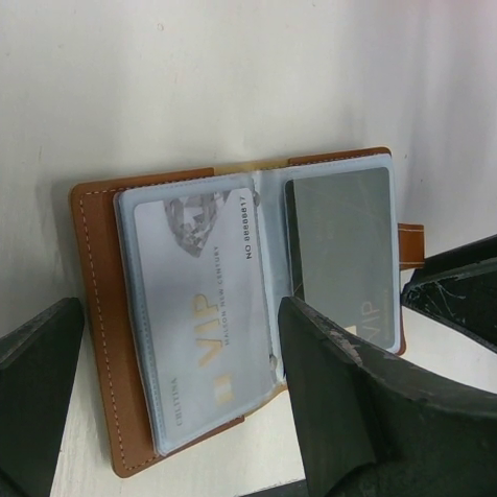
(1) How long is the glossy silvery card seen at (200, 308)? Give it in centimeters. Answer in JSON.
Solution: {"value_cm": 8.9}
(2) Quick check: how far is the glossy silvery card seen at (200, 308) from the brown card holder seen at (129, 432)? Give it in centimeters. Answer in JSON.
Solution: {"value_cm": 4.9}
